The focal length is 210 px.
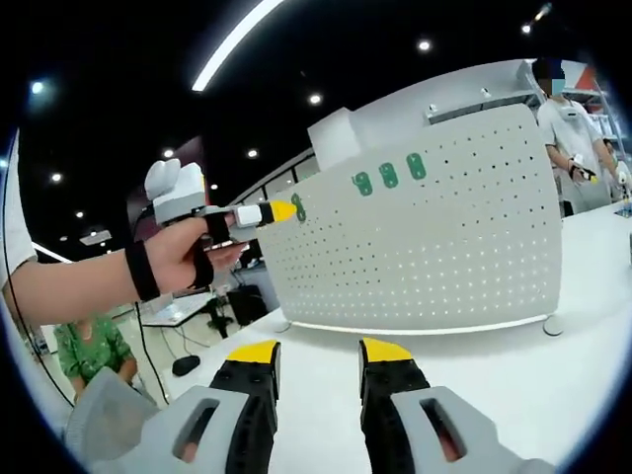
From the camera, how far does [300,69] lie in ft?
6.552

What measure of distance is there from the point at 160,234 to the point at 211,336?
2.974 metres

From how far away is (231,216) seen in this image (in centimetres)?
21.6

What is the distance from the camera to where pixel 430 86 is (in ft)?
6.160

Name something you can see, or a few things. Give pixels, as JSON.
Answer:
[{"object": "green hook", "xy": [298, 207]}]

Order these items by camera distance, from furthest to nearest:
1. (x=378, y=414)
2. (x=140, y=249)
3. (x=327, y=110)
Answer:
(x=327, y=110), (x=140, y=249), (x=378, y=414)

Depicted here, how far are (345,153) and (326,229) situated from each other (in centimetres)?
252.7

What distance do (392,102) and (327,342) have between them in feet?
9.915

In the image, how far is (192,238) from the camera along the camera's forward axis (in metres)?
0.192

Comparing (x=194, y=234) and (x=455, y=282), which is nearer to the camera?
(x=194, y=234)

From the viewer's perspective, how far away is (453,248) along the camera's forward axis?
0.293 m

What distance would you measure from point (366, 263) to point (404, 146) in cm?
23.1

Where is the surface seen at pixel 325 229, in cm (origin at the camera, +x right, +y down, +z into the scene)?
(1.3, -3.2, 44.7)

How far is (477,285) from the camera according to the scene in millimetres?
276

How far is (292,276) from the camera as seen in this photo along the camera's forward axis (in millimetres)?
554

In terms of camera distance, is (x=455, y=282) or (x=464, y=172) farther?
(x=455, y=282)

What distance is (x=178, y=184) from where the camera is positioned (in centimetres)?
18.5

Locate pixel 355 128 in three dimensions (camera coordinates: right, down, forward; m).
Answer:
(0.514, -1.617, 2.570)
